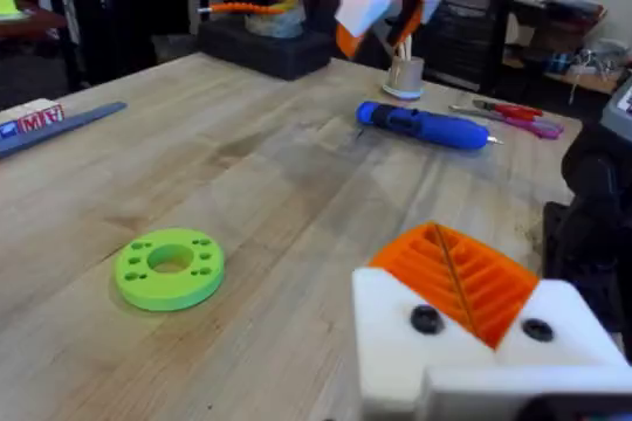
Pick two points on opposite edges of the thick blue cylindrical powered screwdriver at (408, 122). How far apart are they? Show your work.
Real size ≈ 24.0 cm
Edges: (356, 112), (498, 141)
Apparent size = √((498 − 356)² + (141 − 112)²) = 145 px
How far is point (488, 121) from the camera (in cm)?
78.0
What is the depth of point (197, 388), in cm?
29.6
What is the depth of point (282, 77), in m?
0.820
